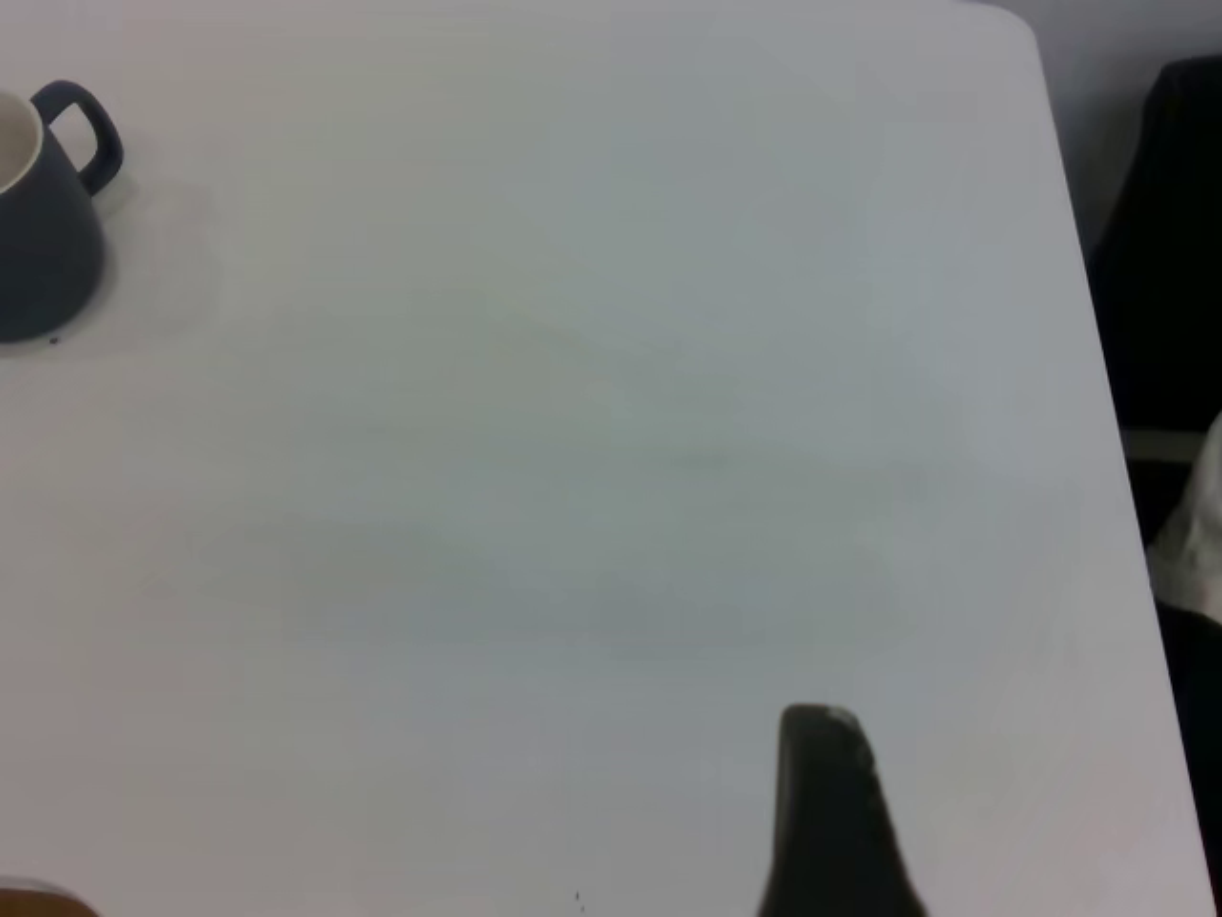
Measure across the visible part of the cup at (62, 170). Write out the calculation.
True span ≈ 10.9 cm
Opposite edges: (62, 81), (62, 323)
Span in the image = 323 − 81 = 242 px
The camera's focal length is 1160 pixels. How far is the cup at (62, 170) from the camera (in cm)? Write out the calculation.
Depth = focal length × true span ÷ span in the image = 1160 × 10.9 ÷ 242 = 52.2 cm
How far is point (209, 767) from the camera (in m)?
0.454
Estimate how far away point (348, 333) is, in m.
0.561
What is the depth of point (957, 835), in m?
0.461
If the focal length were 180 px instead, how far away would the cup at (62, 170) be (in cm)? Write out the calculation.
Depth = focal length × true span ÷ span in the image = 180 × 10.9 ÷ 242 = 8.1 cm
